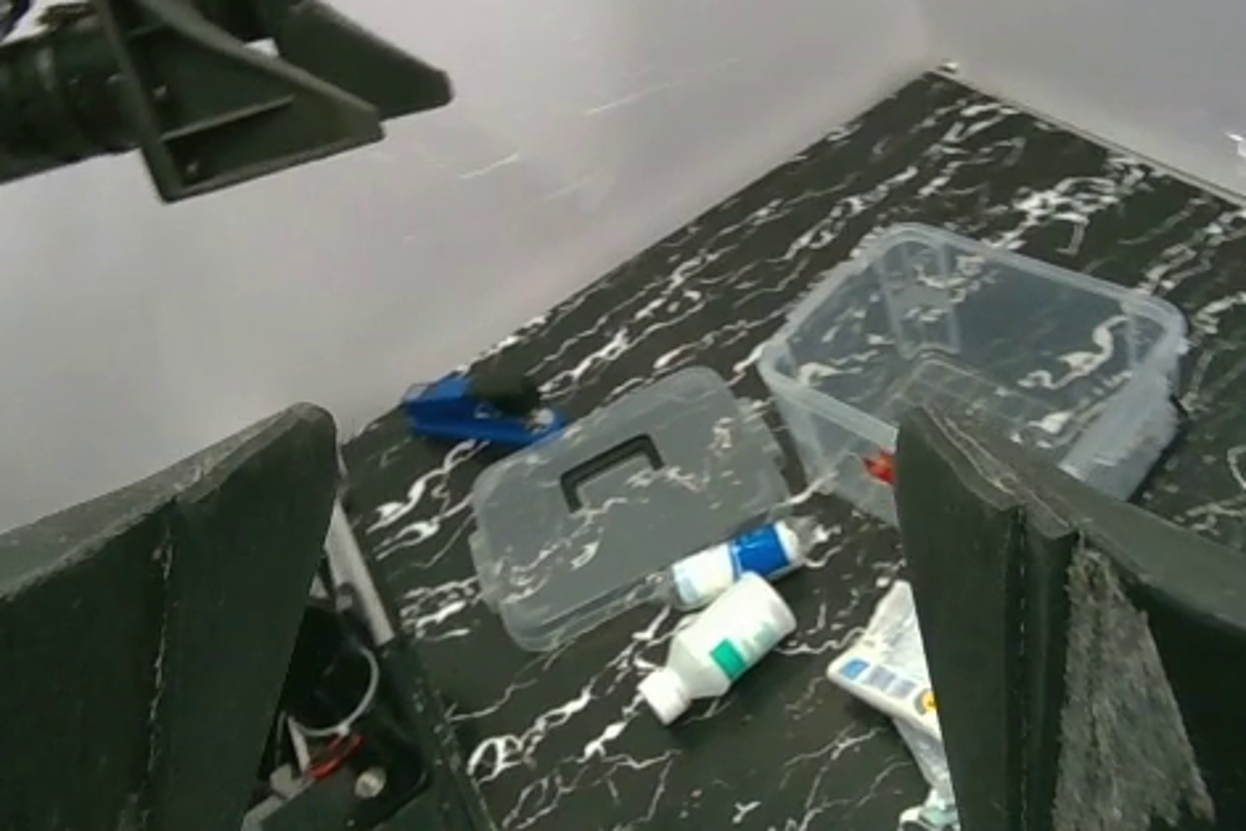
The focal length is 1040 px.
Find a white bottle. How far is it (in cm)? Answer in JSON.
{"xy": [718, 647], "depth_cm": 62.1}
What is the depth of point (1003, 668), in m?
0.105
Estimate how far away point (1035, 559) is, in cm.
9.6
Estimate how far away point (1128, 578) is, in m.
0.081
